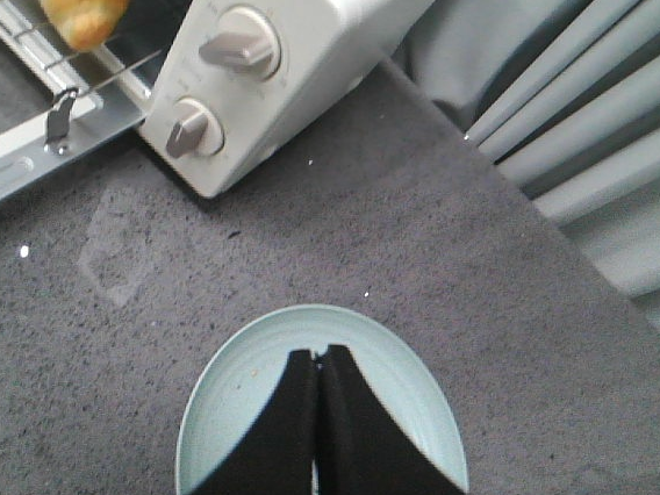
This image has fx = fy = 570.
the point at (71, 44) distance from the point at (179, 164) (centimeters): 9.1
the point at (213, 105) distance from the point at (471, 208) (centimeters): 32.5
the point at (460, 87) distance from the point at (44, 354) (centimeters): 46.9
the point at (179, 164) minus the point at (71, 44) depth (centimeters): 5.6
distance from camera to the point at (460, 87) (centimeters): 60.0
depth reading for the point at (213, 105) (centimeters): 31.5
